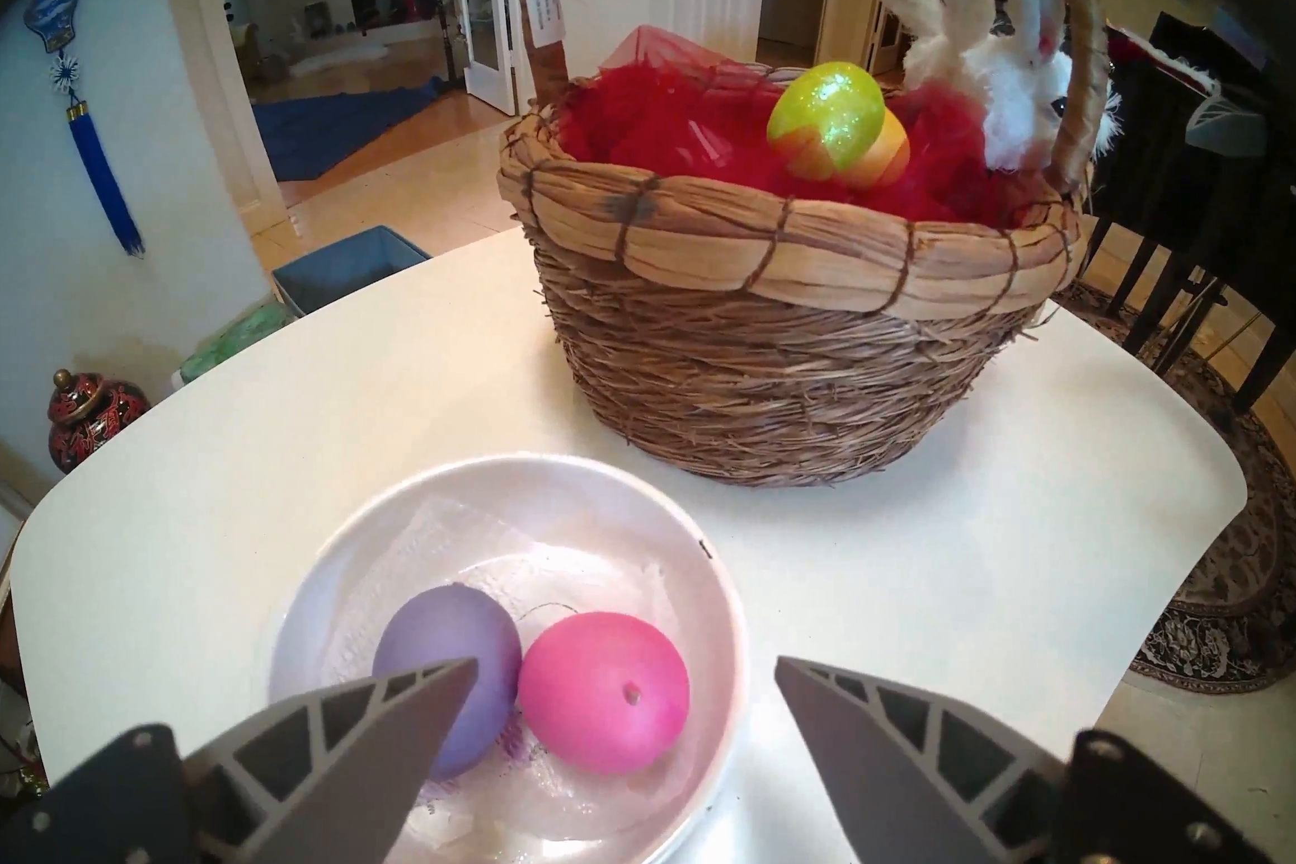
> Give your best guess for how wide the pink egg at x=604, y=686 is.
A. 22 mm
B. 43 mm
B
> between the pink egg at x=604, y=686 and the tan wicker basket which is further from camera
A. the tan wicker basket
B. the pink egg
A
